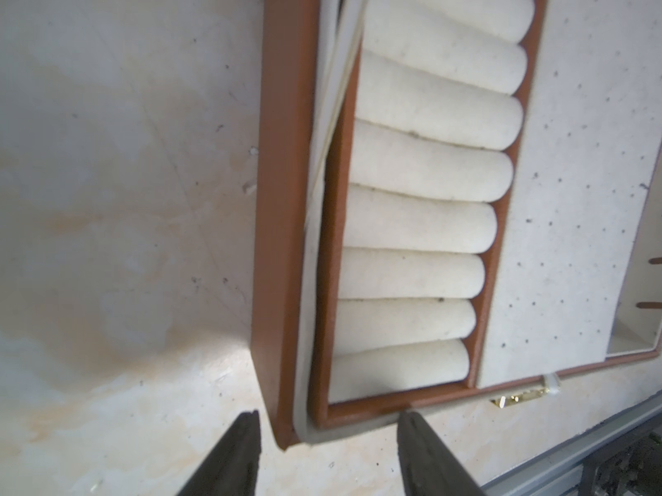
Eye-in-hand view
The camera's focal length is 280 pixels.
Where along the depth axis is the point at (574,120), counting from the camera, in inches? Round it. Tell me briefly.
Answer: From the viewpoint of this photo, the point at (574,120) is 4 in away.
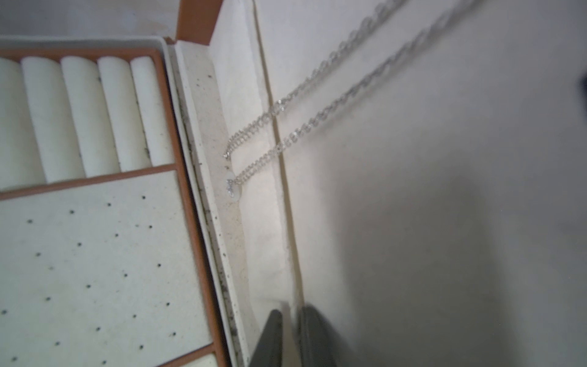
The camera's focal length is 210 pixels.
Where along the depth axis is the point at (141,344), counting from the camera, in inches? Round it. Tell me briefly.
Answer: From the viewpoint of this photo, the point at (141,344) is 4 in away.
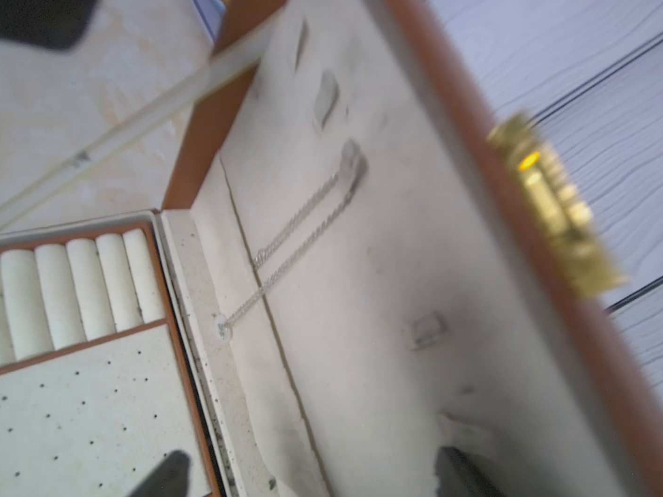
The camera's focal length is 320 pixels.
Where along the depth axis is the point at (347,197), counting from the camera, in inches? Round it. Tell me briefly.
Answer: From the viewpoint of this photo, the point at (347,197) is 4 in away.
